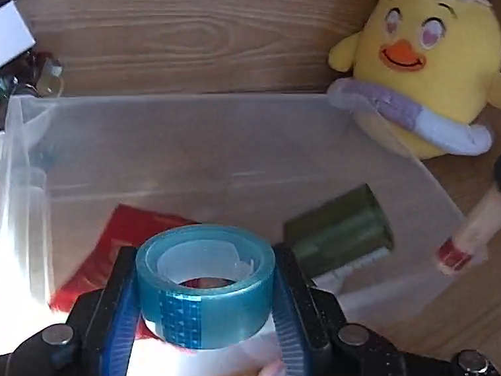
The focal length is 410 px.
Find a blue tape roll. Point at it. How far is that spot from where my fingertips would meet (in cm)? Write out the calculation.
Where the fingertips would meet: pixel (206, 262), depth ≈ 13.1 cm
Blue tape roll: pixel (216, 317), depth ≈ 9.4 cm
Forward = object depth − fingertip depth = 9.4 − 13.1 = -3.7 cm
Right of the fingertips ≈ 0.2 cm
Down from the fingertips ≈ 0.5 cm
Straight-line distance = √(forward² + right² + down²) = √((-3.7)² + 0.2² + 0.5²) = 3.7 cm
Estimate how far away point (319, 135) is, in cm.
31.4
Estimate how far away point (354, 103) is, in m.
0.30
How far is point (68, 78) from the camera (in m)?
0.34
